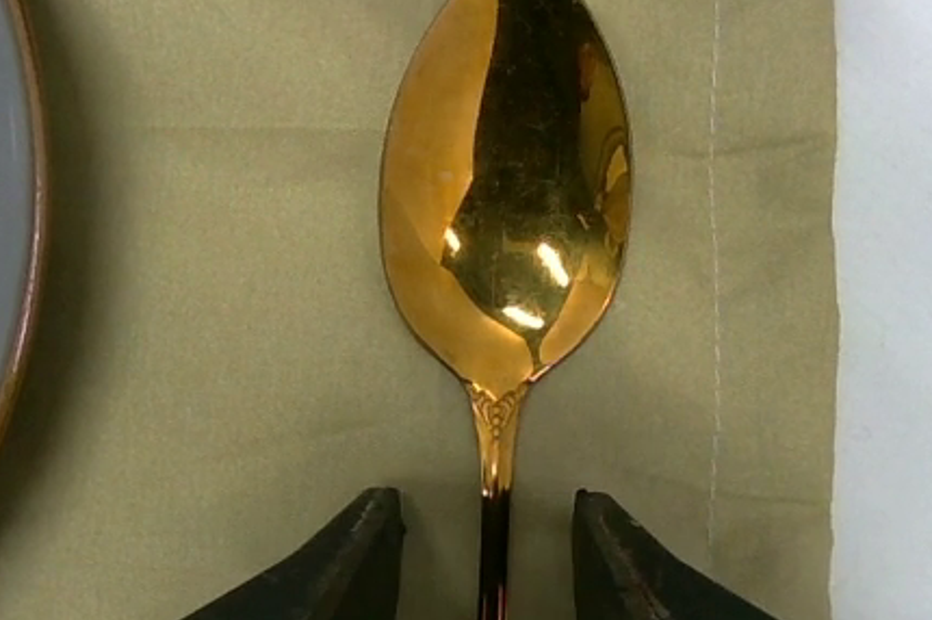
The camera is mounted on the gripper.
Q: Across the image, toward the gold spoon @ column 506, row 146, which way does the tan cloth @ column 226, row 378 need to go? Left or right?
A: Right.
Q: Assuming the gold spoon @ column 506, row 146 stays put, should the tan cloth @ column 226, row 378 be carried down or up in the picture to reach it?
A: Up.
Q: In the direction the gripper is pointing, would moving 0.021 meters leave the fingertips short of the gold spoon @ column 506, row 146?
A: Yes.
